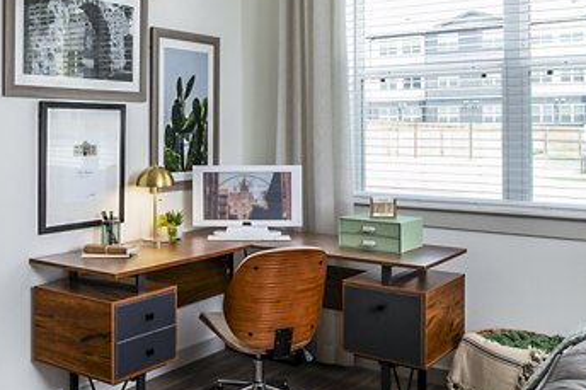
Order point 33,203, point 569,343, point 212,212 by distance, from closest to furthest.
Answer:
point 569,343 < point 33,203 < point 212,212

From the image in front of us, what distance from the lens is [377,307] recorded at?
340cm

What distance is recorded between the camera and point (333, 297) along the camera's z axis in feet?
14.0

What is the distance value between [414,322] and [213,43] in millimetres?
2050

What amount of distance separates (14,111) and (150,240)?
101 cm

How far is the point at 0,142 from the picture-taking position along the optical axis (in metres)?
3.06

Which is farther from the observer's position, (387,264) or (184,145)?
(184,145)

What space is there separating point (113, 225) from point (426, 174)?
5.73 ft

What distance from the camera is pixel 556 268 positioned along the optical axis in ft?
12.1

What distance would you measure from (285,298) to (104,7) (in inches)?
65.1

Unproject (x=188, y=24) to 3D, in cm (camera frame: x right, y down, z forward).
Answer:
(-59, -96, 414)

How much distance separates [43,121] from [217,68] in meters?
1.39

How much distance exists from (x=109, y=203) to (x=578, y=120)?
231cm

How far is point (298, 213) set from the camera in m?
3.97

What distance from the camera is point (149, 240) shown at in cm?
377

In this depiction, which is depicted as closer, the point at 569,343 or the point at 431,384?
the point at 569,343

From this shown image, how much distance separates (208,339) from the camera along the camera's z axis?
14.3ft

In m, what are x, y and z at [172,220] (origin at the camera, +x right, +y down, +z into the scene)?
(-0.62, 0.13, 3.73)

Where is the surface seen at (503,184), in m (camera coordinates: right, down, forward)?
(1.07, -0.05, 3.91)

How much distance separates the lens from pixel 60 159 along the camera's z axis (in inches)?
131

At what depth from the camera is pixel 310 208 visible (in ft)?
14.0

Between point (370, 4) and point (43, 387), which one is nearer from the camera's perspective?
point (43, 387)

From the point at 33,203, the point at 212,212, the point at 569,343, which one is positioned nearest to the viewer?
the point at 569,343
